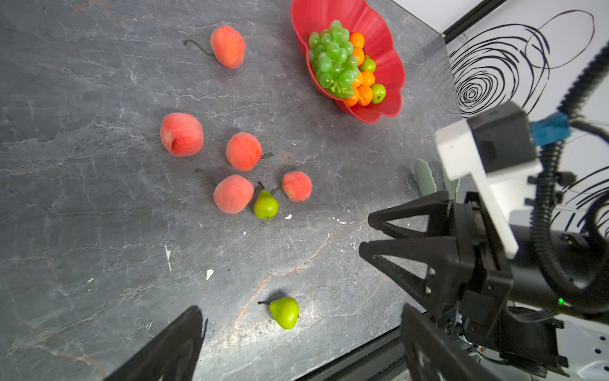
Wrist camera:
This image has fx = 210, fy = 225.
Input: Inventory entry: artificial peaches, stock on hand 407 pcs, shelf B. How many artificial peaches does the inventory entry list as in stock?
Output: 407 pcs
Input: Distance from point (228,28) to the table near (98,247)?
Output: 26.1 centimetres
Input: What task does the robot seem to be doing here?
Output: It seems to be picking up the loose toy fruit, perhaps to put it in the bowl.
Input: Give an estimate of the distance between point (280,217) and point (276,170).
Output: 6.2 centimetres
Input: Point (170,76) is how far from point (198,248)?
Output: 19.3 centimetres
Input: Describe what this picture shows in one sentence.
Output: A robot gripper is over a grey marbled surface with scattered fuzzy peach-like fruit, two green pears, and a red scalloped bowl holding green grapes and small orange and green fruit.
